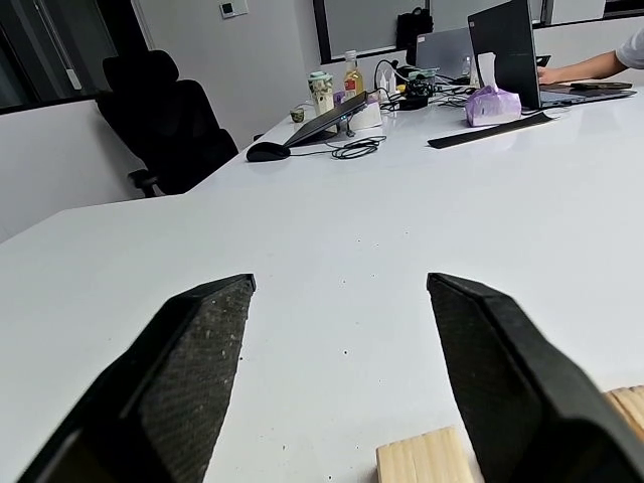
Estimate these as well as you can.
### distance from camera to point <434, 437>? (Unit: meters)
The camera is 0.145 meters from point <434, 437>.

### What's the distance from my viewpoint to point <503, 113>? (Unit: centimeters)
Its depth is about 62.8 centimeters.

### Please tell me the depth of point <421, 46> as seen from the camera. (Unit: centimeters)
About 128.2 centimeters from the camera.

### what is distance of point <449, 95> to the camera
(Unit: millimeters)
1041 millimeters from the camera.

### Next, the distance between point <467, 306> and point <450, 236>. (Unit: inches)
approx 10.0 inches

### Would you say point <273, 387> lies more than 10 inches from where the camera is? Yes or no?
No

